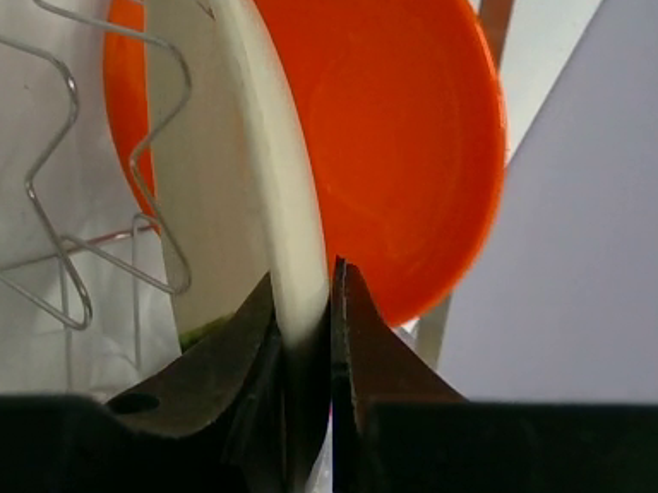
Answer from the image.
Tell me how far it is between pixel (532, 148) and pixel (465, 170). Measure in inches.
12.4
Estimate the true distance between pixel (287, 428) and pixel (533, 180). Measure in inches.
15.5
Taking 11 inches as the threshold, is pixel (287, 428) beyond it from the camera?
Nope.
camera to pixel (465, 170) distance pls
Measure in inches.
7.4
